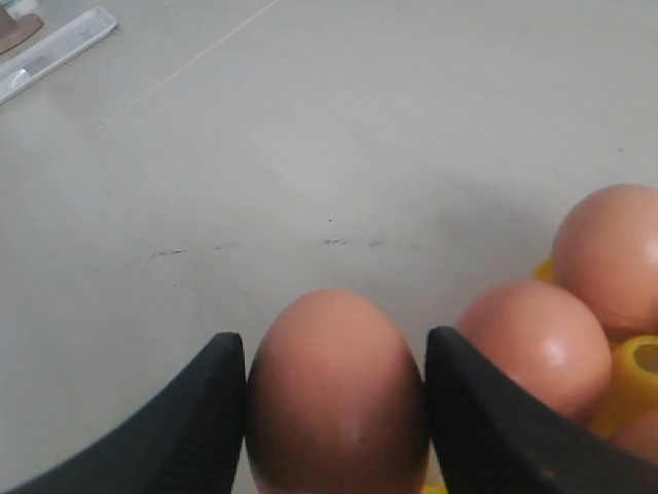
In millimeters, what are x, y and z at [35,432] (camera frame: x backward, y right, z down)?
(-279, -159, 112)

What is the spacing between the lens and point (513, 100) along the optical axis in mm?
313

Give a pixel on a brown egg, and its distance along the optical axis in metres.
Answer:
(335,397), 0.101 metres

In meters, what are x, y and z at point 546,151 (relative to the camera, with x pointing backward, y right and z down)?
(-0.274, 0.117, -0.040)

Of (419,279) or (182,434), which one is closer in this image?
(182,434)

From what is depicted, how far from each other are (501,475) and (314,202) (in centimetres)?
25.4

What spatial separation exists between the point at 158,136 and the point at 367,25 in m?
0.216

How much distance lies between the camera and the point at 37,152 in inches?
21.95

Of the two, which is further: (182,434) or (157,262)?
(157,262)

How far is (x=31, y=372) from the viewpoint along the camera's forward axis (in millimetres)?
314

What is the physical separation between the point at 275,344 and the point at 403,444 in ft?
0.112

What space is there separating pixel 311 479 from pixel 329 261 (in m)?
0.183

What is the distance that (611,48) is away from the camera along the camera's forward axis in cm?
31.2

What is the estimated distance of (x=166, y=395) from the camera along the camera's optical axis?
88mm

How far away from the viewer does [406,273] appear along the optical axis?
0.254 meters

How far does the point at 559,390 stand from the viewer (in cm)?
12.8

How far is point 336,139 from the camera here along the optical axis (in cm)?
35.8

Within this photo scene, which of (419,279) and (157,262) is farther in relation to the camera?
(157,262)
